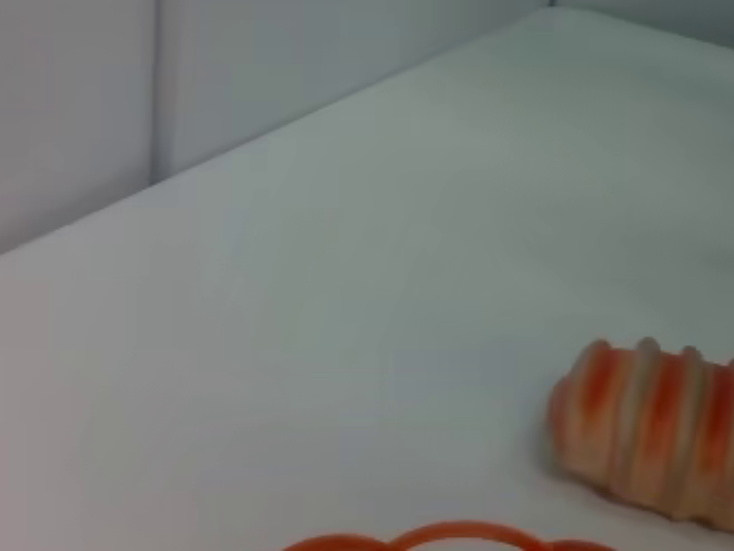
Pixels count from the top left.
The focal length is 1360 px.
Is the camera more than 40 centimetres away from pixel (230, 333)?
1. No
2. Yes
2. Yes
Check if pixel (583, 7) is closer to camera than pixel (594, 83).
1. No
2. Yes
1. No
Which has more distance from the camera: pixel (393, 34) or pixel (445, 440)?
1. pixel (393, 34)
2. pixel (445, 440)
1. pixel (393, 34)
